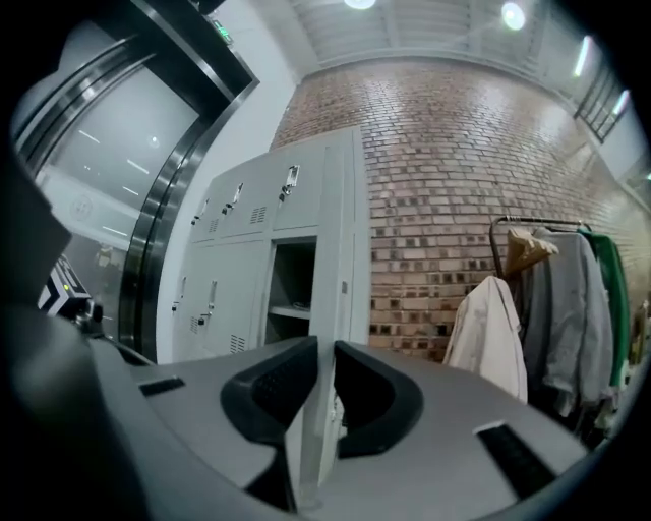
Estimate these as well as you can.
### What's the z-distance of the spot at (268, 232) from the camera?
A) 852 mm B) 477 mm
B) 477 mm

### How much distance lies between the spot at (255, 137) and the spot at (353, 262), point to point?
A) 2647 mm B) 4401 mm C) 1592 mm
C) 1592 mm

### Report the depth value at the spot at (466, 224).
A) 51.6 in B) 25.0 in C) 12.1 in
B) 25.0 in

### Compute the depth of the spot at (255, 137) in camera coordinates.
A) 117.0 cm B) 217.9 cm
A) 117.0 cm

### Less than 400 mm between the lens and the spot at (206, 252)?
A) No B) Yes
A) No

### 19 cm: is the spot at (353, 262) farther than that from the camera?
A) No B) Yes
B) Yes

